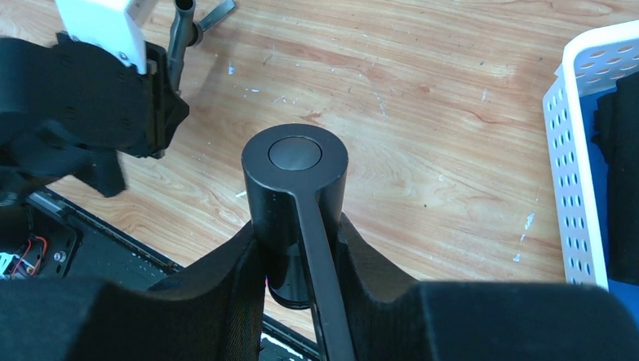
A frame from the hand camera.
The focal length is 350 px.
If I'm looking through this camera, how far away is pixel [140, 48]? No need to be exact.
Answer:
Roughly 25cm.
If I'm looking through this camera, how far away is pixel [409, 334]? No need to be exact.
Answer:
Roughly 4cm.
If I'm looking through this camera, how far away is pixel [335, 271]? No need to be exact.
Answer:
Roughly 8cm.
If I'm looking through this camera, how far away is pixel [17, 246]? No need to be exact.
Answer:
Roughly 44cm.
If I'm looking through this camera, how far away is pixel [612, 261]? No need to be exact.
Answer:
Roughly 24cm.
